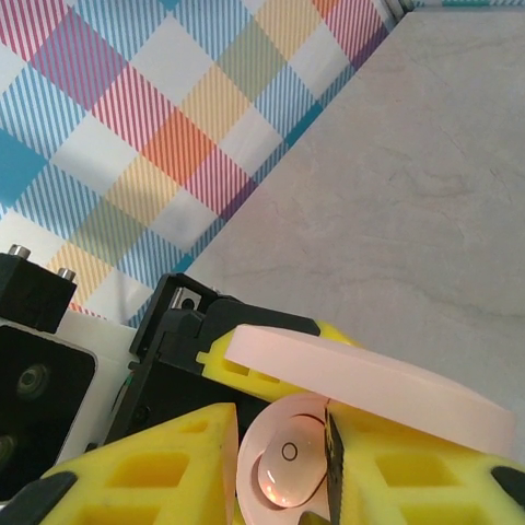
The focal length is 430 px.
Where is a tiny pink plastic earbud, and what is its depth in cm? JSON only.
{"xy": [293, 459], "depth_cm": 10.5}
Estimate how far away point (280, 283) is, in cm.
55.1
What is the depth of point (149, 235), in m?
0.708
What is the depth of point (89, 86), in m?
0.573
